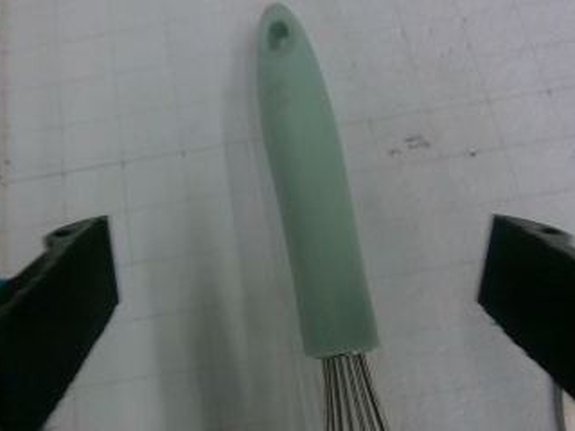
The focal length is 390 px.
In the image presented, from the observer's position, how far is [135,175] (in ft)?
0.470

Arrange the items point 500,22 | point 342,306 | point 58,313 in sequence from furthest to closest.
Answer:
point 500,22
point 342,306
point 58,313

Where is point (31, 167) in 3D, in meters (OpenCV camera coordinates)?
(-0.098, -0.018, 0.142)

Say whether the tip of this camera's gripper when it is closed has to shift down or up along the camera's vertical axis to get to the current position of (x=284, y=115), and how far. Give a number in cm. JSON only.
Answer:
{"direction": "up", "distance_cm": 3.9}

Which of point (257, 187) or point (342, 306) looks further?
point (257, 187)

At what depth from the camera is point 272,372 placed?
0.426ft

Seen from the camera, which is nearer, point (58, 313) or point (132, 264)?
point (58, 313)

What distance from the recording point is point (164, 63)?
15.4 cm

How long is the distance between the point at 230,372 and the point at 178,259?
43 millimetres

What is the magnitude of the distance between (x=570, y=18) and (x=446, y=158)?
3.20 inches

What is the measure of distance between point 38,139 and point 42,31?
0.049 m

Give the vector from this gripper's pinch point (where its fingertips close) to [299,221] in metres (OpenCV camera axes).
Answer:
(0.004, -0.004, 0.009)

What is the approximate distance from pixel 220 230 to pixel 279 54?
0.214 ft

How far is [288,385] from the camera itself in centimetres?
12.9

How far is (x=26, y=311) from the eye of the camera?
0.057m

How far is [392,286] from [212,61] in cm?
11.0

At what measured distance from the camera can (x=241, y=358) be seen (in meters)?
0.130

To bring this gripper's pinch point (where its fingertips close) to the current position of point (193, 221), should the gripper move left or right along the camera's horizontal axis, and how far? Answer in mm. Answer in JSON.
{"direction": "left", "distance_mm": 34}

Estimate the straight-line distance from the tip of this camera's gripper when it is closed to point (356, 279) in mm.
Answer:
25

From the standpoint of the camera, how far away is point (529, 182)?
0.490 ft

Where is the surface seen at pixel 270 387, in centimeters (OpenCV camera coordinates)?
(-0.6, 5.7, 12.9)

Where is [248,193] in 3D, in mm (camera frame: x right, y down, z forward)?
(-14, -8, 144)

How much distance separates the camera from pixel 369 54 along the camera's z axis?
15.9cm

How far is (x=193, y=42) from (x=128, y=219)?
77 millimetres

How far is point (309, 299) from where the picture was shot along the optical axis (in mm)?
116

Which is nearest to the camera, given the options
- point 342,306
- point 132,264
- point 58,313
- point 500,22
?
point 58,313
